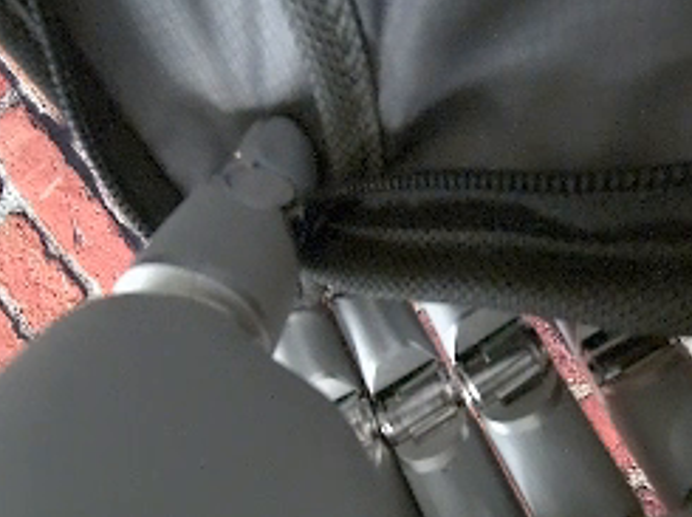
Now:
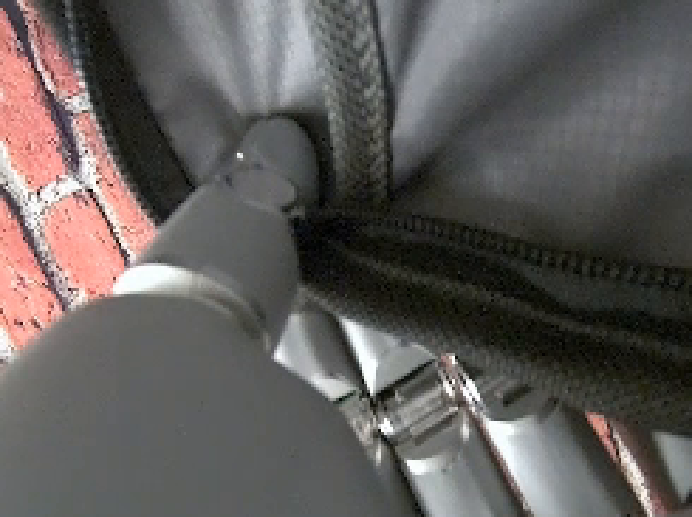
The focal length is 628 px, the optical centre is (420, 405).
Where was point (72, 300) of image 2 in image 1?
hidden
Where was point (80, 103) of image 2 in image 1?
hidden
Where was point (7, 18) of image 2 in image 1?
[75, 172]
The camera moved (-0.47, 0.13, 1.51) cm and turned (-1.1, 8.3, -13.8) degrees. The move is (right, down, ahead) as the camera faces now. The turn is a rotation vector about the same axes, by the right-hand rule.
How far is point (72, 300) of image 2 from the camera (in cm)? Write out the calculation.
Same point in image 1: hidden, so can't triangulate
Depth by eye ≈ 54.0 cm
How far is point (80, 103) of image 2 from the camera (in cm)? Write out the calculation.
Same point in image 1: hidden, so can't triangulate
Depth by eye ≈ 50.2 cm
